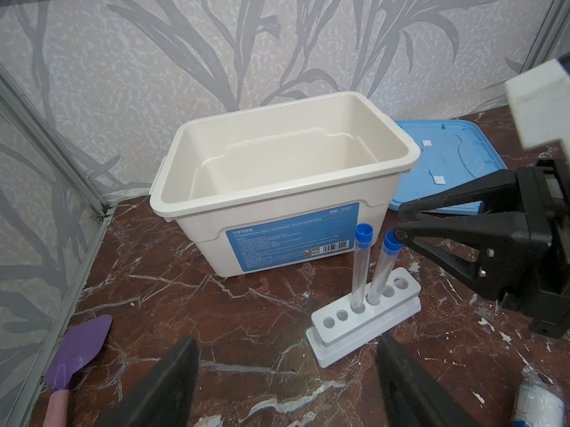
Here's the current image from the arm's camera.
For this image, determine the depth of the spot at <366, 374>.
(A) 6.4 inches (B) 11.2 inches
(B) 11.2 inches
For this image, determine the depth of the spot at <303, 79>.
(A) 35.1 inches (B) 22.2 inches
(B) 22.2 inches
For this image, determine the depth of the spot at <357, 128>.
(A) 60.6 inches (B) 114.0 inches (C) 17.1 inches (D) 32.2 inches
(C) 17.1 inches
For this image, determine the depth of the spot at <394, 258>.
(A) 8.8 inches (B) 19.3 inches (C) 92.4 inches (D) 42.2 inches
(A) 8.8 inches
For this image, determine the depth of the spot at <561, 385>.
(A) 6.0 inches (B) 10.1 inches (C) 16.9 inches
(B) 10.1 inches
